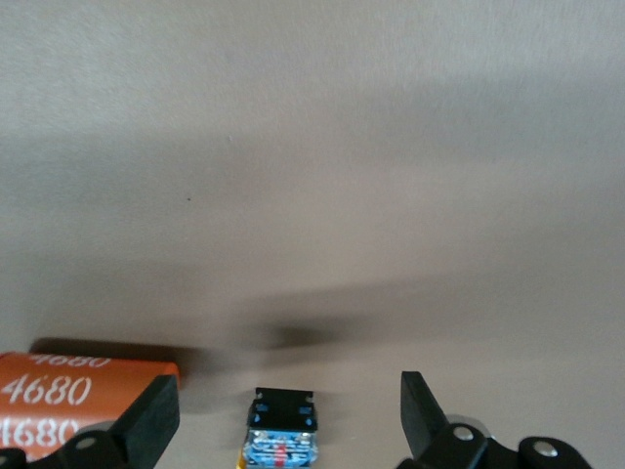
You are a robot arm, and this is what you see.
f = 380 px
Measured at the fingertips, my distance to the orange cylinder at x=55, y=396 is 0.11 m.
